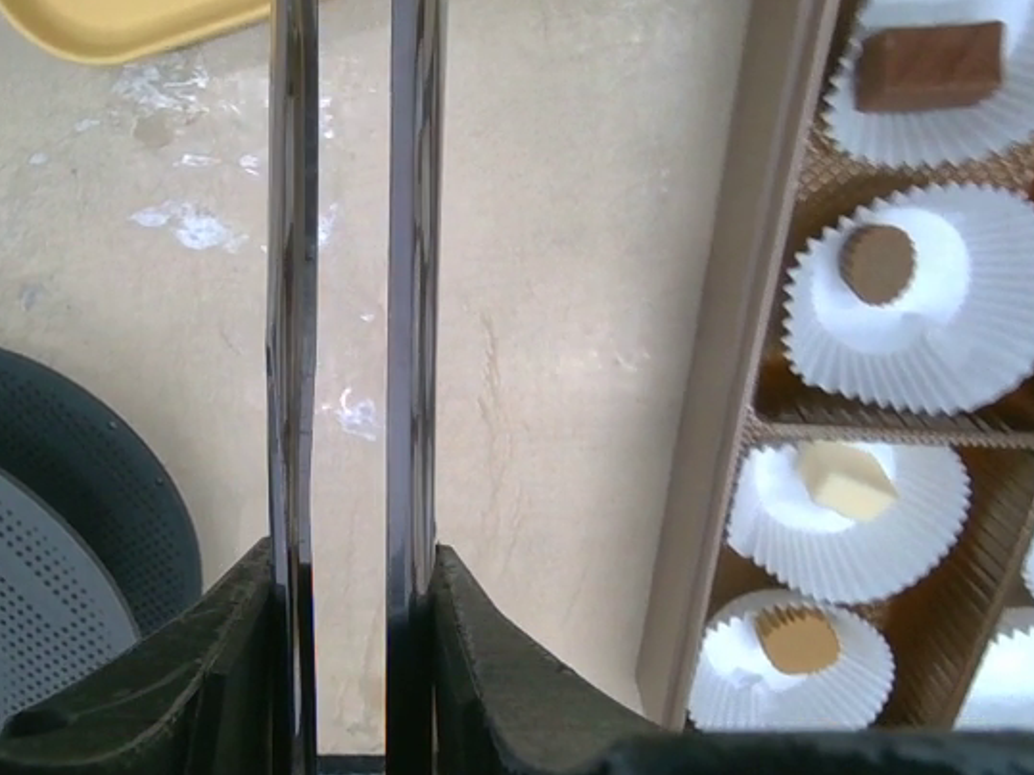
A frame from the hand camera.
Can the hand, opened 1 centimeter, get around the chocolate @ <931, 68>? Write 1 for yes and 0 for no.

0

What is the longest measurement of the chocolate @ <931, 68>?

about 3.8 centimeters

